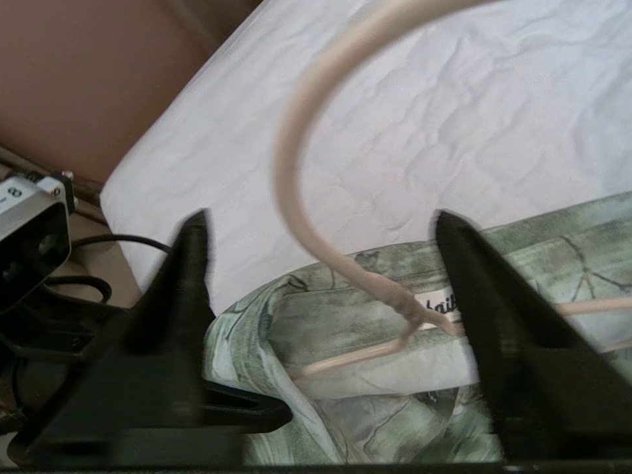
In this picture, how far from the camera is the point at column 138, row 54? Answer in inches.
57.0 in.
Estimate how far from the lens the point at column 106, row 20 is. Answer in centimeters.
132.6 cm.
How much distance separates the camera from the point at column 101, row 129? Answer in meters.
1.524 m.
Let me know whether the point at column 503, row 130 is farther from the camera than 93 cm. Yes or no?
No.
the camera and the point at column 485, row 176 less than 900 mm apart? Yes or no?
Yes.
